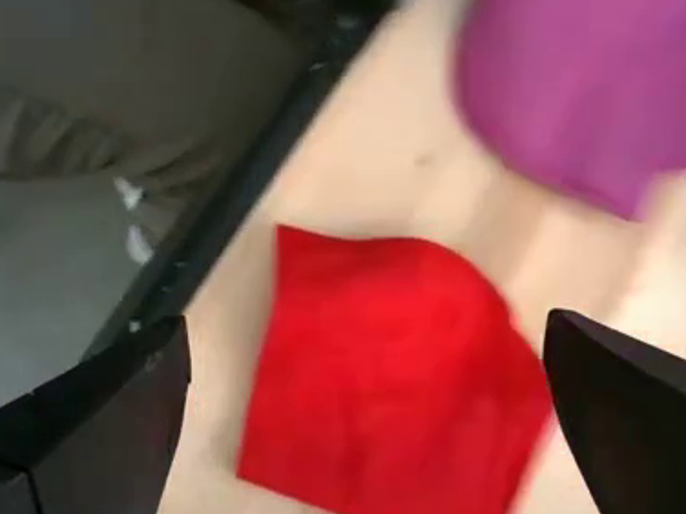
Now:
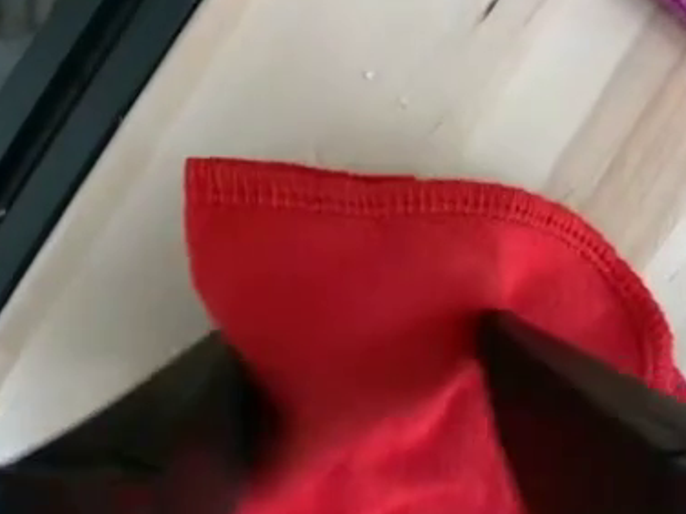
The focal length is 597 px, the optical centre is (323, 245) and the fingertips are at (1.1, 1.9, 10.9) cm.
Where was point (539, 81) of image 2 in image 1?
[447, 195]
